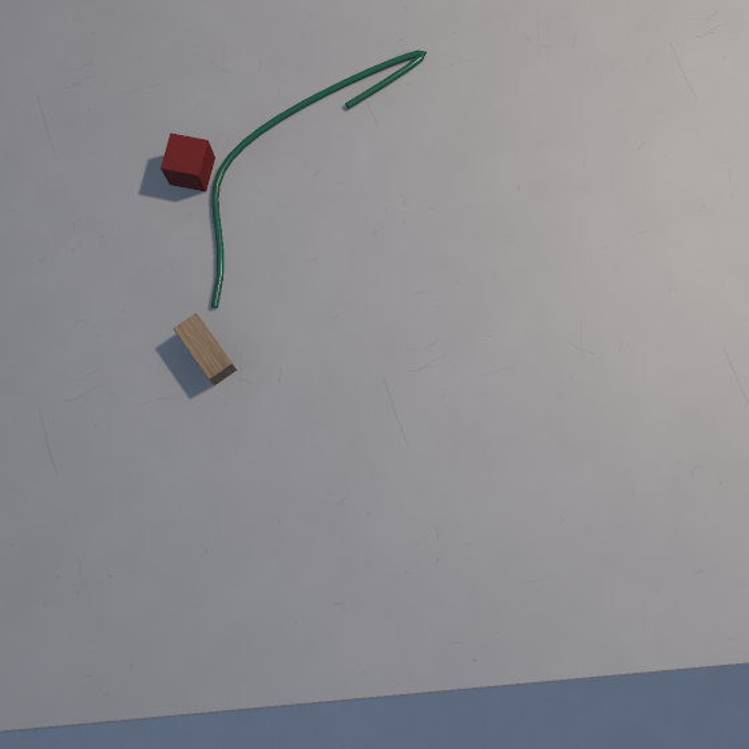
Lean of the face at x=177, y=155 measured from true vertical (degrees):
90
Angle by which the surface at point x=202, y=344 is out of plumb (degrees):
90
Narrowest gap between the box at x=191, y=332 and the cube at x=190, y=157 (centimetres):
12.4
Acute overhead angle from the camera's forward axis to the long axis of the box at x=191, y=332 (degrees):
35
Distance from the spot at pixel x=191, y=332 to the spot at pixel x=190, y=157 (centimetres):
15.9
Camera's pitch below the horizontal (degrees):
78
